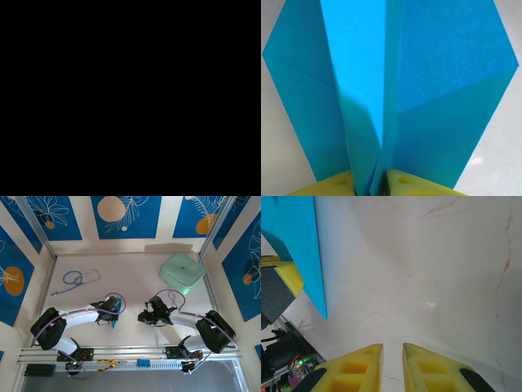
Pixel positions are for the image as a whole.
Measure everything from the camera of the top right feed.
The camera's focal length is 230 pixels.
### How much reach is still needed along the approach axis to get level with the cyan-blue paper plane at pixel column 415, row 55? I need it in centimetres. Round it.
2 cm

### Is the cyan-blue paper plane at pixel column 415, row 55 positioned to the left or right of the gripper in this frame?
Right

